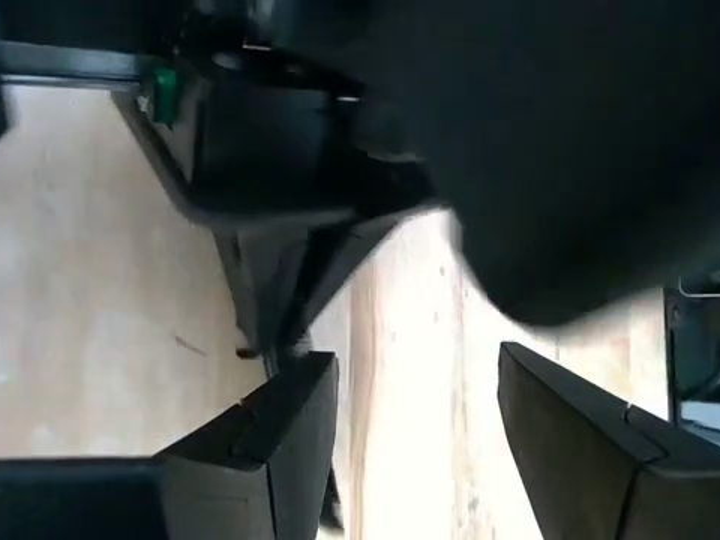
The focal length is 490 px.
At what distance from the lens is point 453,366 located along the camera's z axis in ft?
0.629

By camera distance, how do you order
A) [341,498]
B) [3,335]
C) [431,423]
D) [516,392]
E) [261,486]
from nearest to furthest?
1. [261,486]
2. [516,392]
3. [3,335]
4. [341,498]
5. [431,423]

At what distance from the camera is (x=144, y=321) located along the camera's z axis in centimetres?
13.0

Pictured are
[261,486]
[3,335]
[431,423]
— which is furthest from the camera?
[431,423]

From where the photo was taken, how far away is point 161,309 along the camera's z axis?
0.132 meters

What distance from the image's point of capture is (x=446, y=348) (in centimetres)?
19.0

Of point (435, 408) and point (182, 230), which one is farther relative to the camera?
point (435, 408)

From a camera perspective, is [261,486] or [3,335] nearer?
[261,486]

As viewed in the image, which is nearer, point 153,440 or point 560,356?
point 153,440

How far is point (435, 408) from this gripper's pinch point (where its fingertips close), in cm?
8.4

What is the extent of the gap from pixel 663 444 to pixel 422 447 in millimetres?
128

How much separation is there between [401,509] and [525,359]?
106 millimetres

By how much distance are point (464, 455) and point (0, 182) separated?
0.175 m

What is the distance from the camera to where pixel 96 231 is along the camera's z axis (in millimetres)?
125

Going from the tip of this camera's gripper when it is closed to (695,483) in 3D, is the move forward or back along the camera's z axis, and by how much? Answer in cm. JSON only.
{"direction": "back", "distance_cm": 6.1}

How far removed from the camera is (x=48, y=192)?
4.72 inches

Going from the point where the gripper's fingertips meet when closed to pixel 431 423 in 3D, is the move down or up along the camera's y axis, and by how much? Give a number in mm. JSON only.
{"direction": "down", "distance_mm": 38}

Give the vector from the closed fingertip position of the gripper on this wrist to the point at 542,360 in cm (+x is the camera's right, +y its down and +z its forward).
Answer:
(2.3, -0.3, -1.6)

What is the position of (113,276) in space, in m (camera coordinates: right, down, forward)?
(-0.064, 0.002, 0.126)

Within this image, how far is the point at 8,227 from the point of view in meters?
0.115

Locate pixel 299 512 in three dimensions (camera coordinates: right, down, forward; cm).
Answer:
(-0.9, 3.7, 7.3)

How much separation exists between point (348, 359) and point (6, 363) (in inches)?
3.69

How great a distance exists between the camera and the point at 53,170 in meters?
0.121

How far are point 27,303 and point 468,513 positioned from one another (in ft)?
0.556

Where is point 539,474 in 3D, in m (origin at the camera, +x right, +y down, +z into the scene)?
(0.032, 0.036, 0.084)

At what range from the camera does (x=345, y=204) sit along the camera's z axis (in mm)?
85

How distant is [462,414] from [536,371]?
113 mm
